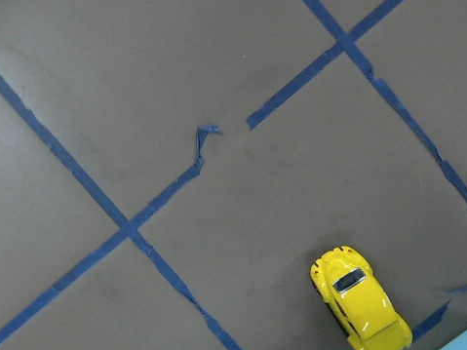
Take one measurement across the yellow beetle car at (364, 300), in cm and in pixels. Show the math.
Physical size: about 4.3 cm
Endpoints: (337, 318), (383, 289)
Apparent size = sqrt((383 - 337)^2 + (318 - 289)^2) = 54 px
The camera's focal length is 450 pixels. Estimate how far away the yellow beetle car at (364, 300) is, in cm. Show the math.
Depth = focal length * physical size / apparent size = 450 * 4.3 / 54 = 35.8 cm
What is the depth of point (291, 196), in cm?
38.7
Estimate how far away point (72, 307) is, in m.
0.40
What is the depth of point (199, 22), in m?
0.37
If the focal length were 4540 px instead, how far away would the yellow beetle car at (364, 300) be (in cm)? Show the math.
Depth = focal length * physical size / apparent size = 4540 * 4.3 / 54 = 361.5 cm
